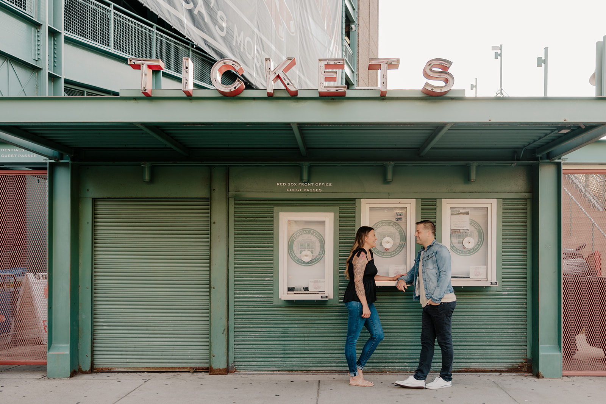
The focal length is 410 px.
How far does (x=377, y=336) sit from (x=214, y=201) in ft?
8.96

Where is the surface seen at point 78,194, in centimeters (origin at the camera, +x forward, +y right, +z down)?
(563, -308, -11)

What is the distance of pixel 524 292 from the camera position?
5.55 meters

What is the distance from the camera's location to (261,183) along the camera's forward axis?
562cm

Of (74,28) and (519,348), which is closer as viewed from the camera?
(519,348)

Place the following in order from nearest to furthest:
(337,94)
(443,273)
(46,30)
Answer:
1. (337,94)
2. (443,273)
3. (46,30)

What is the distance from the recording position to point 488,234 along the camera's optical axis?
18.3 feet

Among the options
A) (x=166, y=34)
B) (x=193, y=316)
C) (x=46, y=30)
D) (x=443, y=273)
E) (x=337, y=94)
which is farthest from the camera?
(x=166, y=34)

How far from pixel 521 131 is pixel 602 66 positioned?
96 cm

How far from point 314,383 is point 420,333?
1.60 meters

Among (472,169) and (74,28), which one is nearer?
(472,169)

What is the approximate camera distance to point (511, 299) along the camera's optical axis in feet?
18.2

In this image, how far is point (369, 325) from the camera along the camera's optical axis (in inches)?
194

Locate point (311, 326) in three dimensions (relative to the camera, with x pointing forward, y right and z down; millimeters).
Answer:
(5586, 116, 1693)

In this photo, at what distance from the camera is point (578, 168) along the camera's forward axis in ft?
19.0

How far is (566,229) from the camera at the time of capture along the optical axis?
5473 mm

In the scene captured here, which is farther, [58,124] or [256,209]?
[256,209]

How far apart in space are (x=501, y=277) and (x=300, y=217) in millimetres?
2843

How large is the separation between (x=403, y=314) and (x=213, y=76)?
3878 mm

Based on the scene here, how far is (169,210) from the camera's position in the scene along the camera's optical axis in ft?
18.7

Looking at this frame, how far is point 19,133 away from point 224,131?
2.20 m

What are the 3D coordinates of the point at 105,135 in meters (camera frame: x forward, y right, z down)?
(4.98, -2.40, -0.80)

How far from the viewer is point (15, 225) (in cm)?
564
